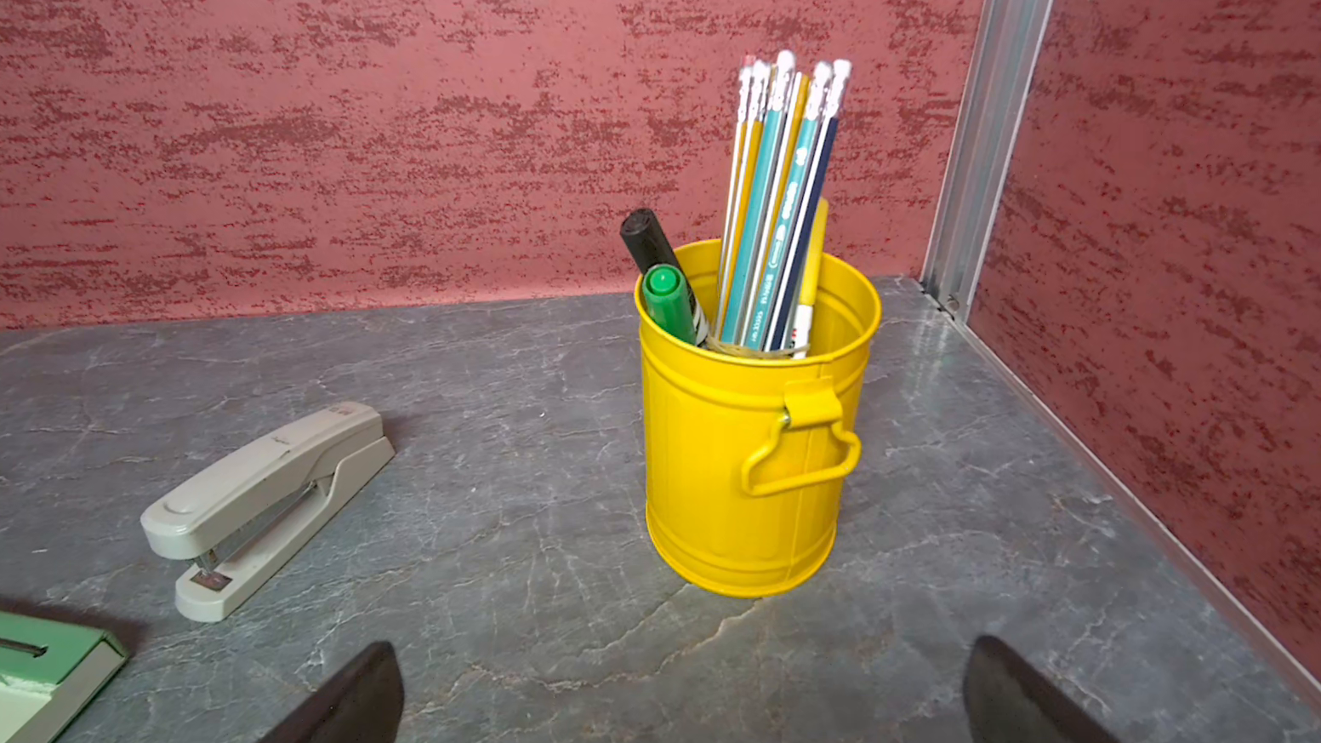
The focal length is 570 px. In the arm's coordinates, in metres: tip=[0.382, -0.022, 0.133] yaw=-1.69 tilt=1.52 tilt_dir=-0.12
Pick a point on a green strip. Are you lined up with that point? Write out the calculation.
Green strip: at (50, 648)
Going straight down, the gripper lands: below the picture
Gap right in the picture ≈ -0.238 m
Gap up in the picture ≈ 0.075 m
Picture right, in the arm's axes = (cos(yaw), sin(yaw)) = (cos(-1.69), sin(-1.69)) = (-0.119, -0.993)
Picture up, in the arm's axes = (-sin(yaw), cos(yaw)) = (0.993, -0.119)
Move = gap right × picture right + gap up × picture up = -0.238 × (-0.119, -0.993) + 0.075 × (0.993, -0.119) = (0.103, 0.227) m
Goal = tip + move = (0.382, -0.022) + (0.103, 0.227) = (0.485, 0.205) m
Distance to move = √(0.103² + 0.227²) = 0.249 m
Lined up (within 0.02 m)? 0.249 ≥ 0.02, so no
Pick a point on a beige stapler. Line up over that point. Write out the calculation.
Beige stapler: at (254, 505)
Going straight down, the gripper lands: below the picture
Gap right in the picture ≈ -0.182 m
Gap up in the picture ≈ 0.123 m
Picture right, in the arm's axes = (cos(yaw), sin(yaw)) = (cos(-1.69), sin(-1.69)) = (-0.119, -0.993)
Picture up, in the arm's axes = (-sin(yaw), cos(yaw)) = (0.993, -0.119)
Move = gap right × picture right + gap up × picture up = -0.182 × (-0.119, -0.993) + 0.123 × (0.993, -0.119) = (0.144, 0.166) m
Goal = tip + move = (0.382, -0.022) + (0.144, 0.166) = (0.526, 0.144) m
Distance to move = √(0.144² + 0.166²) = 0.220 m
Lined up already (within 0.02 m)? 0.220 ≥ 0.02, so no
